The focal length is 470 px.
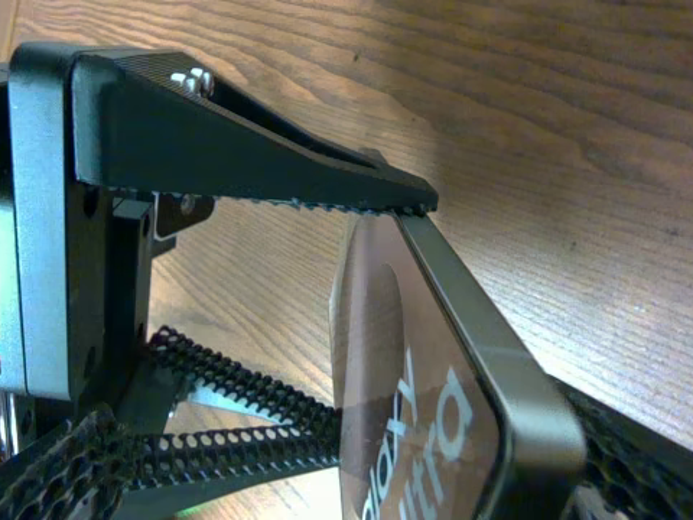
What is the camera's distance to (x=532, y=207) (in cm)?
24.1

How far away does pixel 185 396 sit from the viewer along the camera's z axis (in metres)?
0.153

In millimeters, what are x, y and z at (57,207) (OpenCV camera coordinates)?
(-48, -9, 73)

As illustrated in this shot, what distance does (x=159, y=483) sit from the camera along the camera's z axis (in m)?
0.115

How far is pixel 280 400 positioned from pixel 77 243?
90 mm

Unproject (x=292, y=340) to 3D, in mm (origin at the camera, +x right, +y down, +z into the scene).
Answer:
(-38, 56, 325)

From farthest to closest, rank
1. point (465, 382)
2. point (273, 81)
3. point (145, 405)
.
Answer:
point (273, 81) → point (145, 405) → point (465, 382)

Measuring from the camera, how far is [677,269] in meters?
0.209

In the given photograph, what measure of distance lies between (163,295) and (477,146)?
0.956 ft

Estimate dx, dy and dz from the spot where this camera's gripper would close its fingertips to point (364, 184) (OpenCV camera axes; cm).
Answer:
(1.2, -5.0, 0.4)

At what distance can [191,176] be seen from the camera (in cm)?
8.0

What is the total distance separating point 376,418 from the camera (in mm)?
110

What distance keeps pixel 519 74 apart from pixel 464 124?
35mm

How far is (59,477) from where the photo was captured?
0.066 meters

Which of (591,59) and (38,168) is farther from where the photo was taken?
(591,59)

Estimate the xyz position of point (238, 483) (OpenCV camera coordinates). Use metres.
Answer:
(-0.029, 0.061, 0.125)

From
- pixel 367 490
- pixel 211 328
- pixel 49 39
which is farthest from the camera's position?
pixel 49 39

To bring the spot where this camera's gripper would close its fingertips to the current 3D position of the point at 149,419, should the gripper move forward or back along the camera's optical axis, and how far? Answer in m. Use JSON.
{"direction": "forward", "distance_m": 0.042}

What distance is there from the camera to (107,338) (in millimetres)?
135

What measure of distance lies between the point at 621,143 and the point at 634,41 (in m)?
0.046

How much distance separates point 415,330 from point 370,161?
45 millimetres

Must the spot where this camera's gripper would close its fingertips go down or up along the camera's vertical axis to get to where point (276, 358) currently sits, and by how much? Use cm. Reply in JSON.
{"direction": "down", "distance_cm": 3.6}

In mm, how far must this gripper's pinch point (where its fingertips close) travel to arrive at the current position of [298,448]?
48

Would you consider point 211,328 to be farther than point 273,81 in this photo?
Yes

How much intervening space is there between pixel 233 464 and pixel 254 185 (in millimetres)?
81

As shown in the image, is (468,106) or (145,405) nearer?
(145,405)

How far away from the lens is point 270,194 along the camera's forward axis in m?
0.089
